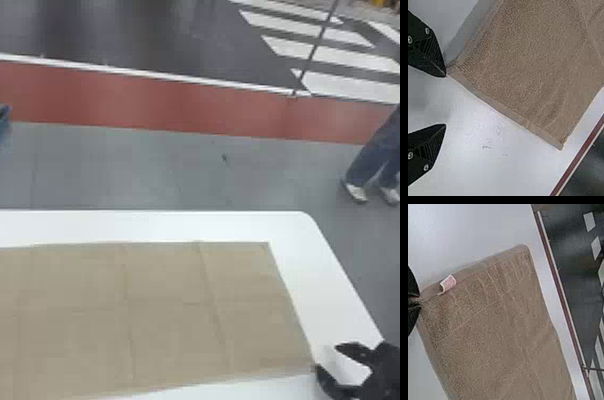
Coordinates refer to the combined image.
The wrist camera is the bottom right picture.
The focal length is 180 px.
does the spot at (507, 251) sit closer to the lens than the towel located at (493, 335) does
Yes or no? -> no
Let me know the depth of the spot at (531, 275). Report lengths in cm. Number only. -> 45.0
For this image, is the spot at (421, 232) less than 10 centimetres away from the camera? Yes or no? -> no
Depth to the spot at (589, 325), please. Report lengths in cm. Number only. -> 436.5
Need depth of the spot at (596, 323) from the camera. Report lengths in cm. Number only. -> 493.9
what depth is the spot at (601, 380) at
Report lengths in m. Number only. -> 4.337
